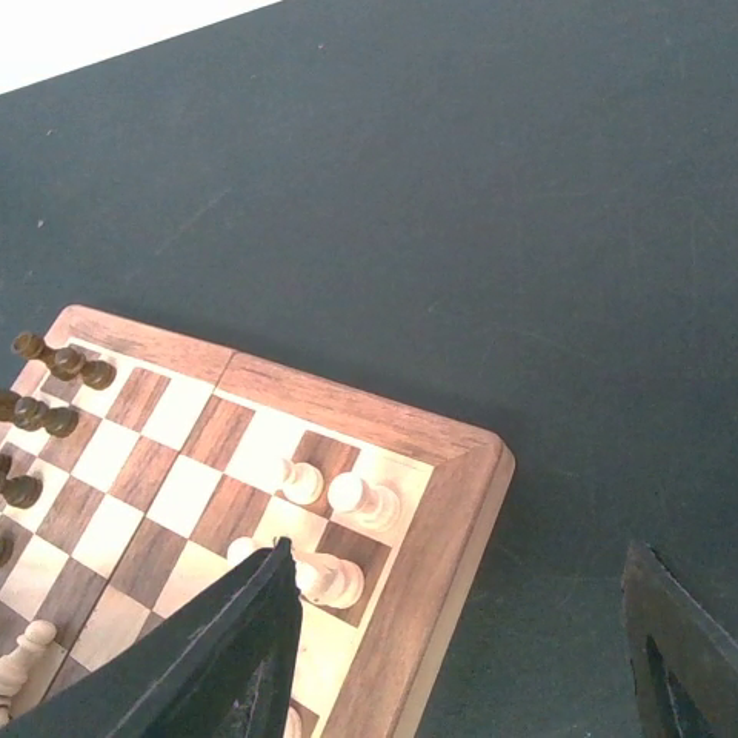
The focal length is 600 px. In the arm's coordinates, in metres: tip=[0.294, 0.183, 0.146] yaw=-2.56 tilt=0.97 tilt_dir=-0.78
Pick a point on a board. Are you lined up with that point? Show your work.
Board: at (166, 472)
Where the gripper would land if lowered straight down: (577, 640)
Error right in the picture ≈ -0.174 m
Error up in the picture ≈ 0.071 m
Picture right, in the arm's axes = (cos(yaw), sin(yaw)) = (cos(-2.56), sin(-2.56)) = (-0.836, -0.549)
Picture up, in the arm's axes = (-sin(yaw), cos(yaw)) = (0.549, -0.836)
Move = error right × picture right + error up × picture up = -0.174 × (-0.836, -0.549) + 0.071 × (0.549, -0.836) = (0.184, 0.036) m
New position = tip + move = (0.294, 0.183) + (0.184, 0.036) = (0.478, 0.219) m
Distance to move = √(0.184² + 0.036²) = 0.187 m
Lined up (within 0.02 m)? 0.187 ≥ 0.02, so no
